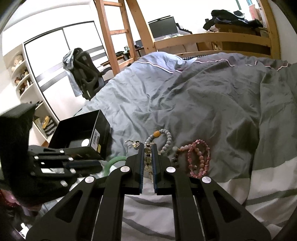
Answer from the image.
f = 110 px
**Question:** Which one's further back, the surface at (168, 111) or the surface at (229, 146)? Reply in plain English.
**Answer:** The surface at (168, 111).

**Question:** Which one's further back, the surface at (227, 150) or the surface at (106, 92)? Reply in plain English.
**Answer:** The surface at (106, 92).

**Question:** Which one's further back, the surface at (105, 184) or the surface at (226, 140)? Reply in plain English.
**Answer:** The surface at (226, 140).

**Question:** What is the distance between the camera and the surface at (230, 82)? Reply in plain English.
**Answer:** I'd estimate 286 mm.

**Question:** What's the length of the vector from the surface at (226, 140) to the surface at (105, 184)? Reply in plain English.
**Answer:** Around 180 mm, point to point.

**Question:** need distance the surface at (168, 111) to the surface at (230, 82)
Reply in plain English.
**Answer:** About 233 mm.

